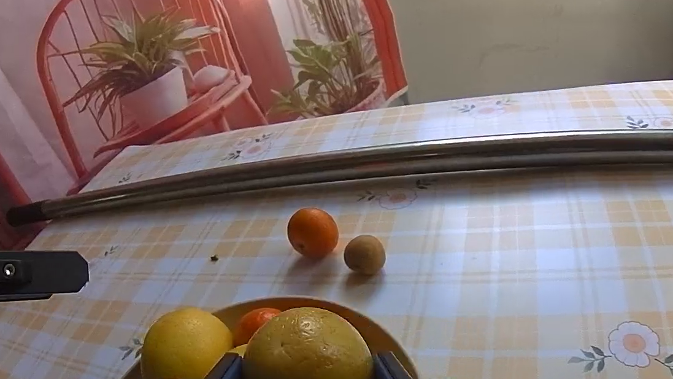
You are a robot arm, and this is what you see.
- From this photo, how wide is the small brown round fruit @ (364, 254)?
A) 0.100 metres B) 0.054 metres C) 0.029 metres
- C)
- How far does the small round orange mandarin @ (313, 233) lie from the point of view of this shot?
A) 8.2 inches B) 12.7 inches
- B)
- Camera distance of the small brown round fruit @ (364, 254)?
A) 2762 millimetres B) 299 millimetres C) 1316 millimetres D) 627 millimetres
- B)
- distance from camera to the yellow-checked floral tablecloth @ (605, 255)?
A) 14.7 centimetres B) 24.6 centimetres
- B)
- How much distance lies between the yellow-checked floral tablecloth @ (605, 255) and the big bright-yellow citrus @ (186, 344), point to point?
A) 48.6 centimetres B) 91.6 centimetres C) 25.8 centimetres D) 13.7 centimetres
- C)
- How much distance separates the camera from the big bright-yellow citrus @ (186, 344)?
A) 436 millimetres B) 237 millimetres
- B)
